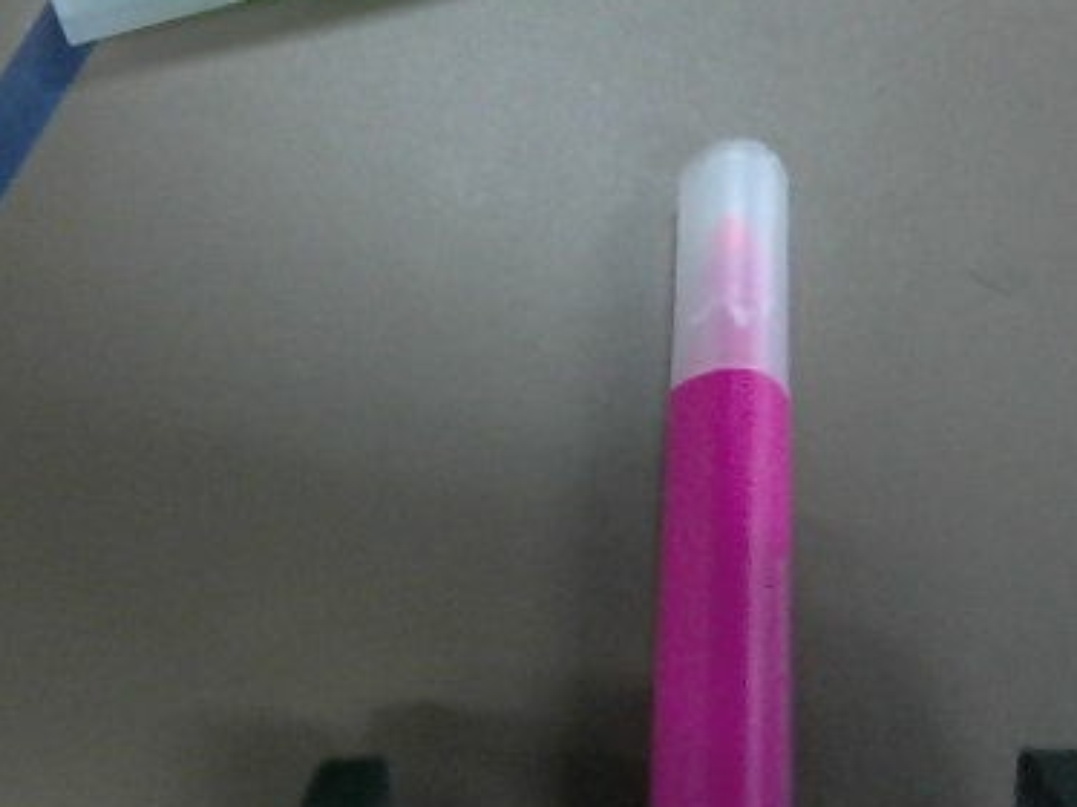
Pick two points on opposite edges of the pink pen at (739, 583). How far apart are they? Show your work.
Real size ≈ 1.5 cm
Opposite edges: (660, 583), (787, 583)
Apparent size = 787 - 660 = 127 px
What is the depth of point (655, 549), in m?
0.170
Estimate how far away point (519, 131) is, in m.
0.199
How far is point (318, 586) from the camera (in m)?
0.165
